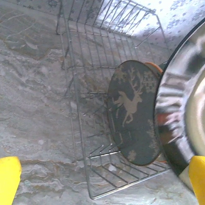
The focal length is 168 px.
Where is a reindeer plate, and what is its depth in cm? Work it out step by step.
Position in the image: (132, 113)
Edges: (131, 60), (134, 164)
Span in the image = sqrt((134 - 131)**2 + (164 - 60)**2) = 104 px
Actual span ~ 21.3 cm
Depth = focal length * actual span / span in the image = 168 * 21.3 / 104 = 34.4 cm
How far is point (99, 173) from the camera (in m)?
0.389
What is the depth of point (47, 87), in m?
0.397
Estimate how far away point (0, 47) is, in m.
0.374
